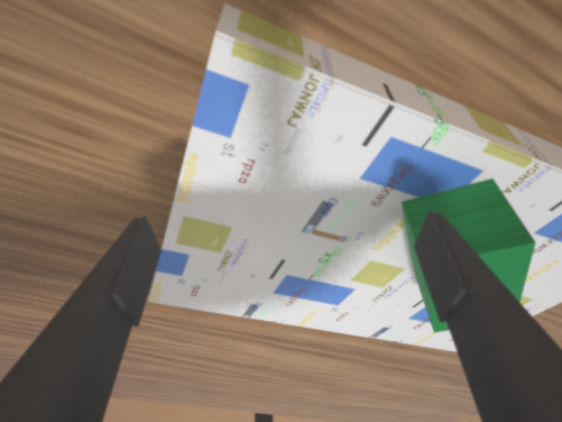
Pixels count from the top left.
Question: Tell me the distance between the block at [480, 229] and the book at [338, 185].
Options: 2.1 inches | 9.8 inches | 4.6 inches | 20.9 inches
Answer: 2.1 inches

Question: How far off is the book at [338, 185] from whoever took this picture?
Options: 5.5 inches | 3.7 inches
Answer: 5.5 inches

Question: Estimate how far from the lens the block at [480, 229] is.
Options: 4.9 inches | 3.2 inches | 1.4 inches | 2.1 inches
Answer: 4.9 inches

